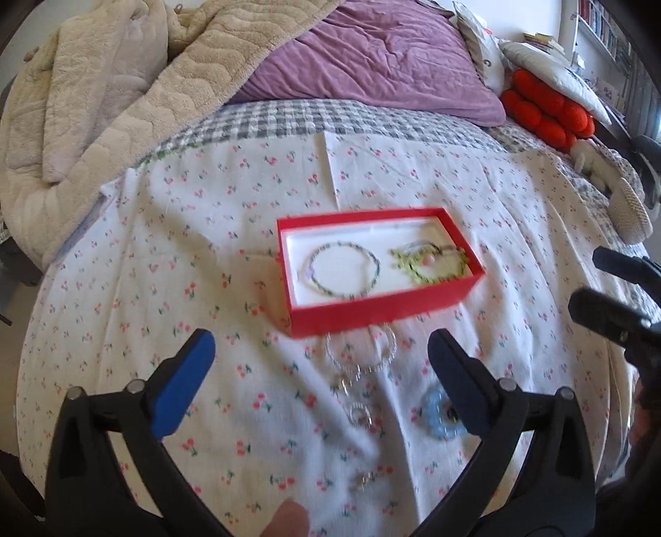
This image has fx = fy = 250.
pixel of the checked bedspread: (289,116)
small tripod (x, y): Not in view.
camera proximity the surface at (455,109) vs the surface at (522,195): The surface at (522,195).
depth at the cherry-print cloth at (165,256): 0.255 m.
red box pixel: (386,312)
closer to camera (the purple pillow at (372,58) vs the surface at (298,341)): The surface at (298,341).
